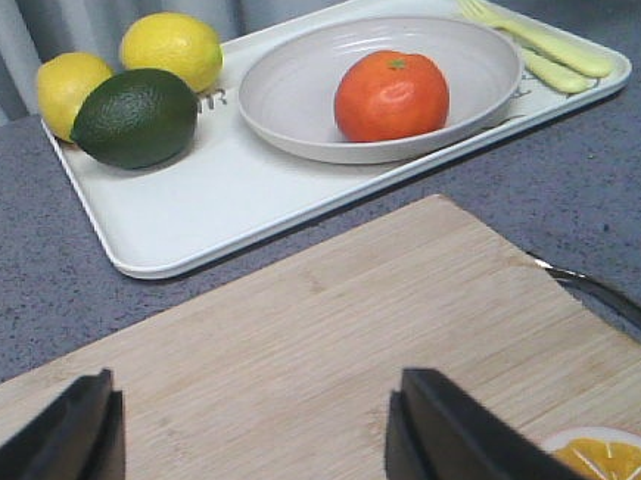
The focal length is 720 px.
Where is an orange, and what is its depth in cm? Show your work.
Pixel: (392, 96)
Edge pixels: (335, 99), (448, 90)
Size in pixels = sqrt((448 - 335)^2 + (99 - 90)^2) = 113 px
True size: about 6.8 cm
Depth = focal length * true size / size in pixels = 720 * 6.8 / 113 = 43.3 cm
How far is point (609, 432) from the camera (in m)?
0.275
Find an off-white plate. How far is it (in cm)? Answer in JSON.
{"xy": [288, 89], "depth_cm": 56.8}
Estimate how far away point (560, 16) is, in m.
0.597
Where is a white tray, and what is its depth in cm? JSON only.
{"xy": [167, 221], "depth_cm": 45.4}
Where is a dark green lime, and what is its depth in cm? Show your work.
Pixel: (134, 122)
Edge pixels: (91, 94), (189, 144)
Size in pixels = sqrt((189 - 91)^2 + (144 - 94)^2) = 110 px
True size: about 7.3 cm
Depth = focal length * true size / size in pixels = 720 * 7.3 / 110 = 47.8 cm
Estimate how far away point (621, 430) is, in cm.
27.5
